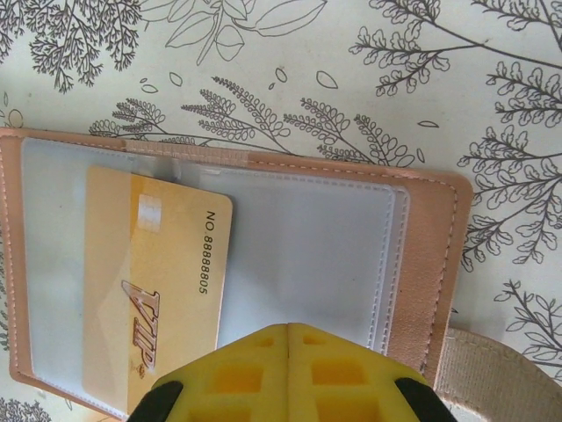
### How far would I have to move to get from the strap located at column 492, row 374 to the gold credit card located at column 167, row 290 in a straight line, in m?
roughly 0.10 m

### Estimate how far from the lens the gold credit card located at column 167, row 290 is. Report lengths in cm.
roughly 11 cm

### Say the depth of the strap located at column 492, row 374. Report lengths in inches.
roughly 3 in

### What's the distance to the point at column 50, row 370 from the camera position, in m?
roughly 0.14 m

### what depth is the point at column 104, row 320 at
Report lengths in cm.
roughly 12 cm

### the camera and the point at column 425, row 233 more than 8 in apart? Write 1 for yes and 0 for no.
0

